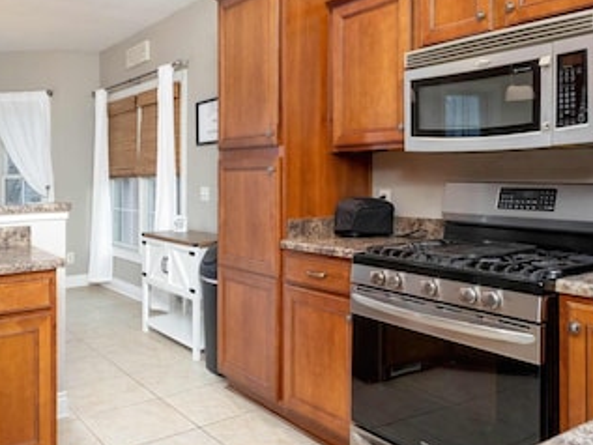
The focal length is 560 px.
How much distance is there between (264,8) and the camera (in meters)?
2.77

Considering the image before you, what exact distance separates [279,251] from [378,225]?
508 mm

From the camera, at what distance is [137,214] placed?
18.5 ft

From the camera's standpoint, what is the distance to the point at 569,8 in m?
2.00

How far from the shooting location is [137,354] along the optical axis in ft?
12.8

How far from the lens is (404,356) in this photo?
87.9 inches

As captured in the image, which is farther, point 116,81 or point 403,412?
point 116,81

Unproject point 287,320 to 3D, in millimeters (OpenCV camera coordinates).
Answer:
(-58, 471, 2801)

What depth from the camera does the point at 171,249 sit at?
3.99 metres

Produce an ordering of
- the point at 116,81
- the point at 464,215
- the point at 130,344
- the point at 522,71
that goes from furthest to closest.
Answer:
the point at 116,81 → the point at 130,344 → the point at 464,215 → the point at 522,71

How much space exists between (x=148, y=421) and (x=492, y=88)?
226 centimetres

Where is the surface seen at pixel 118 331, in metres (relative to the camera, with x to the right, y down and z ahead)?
(-1.42, 0.86, 4.41)

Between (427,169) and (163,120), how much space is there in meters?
2.61

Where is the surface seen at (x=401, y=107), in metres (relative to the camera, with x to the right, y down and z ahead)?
(0.46, -0.53, 2.56)

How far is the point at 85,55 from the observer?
597 cm

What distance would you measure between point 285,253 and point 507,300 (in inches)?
45.3

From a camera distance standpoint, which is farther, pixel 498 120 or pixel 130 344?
pixel 130 344

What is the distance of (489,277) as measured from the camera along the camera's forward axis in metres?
1.93

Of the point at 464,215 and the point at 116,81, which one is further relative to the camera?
the point at 116,81

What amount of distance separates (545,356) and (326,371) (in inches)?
40.8

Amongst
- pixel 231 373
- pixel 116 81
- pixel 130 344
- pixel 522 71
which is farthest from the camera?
pixel 116 81

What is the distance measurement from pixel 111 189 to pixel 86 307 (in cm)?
139

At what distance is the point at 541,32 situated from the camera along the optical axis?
80.1 inches
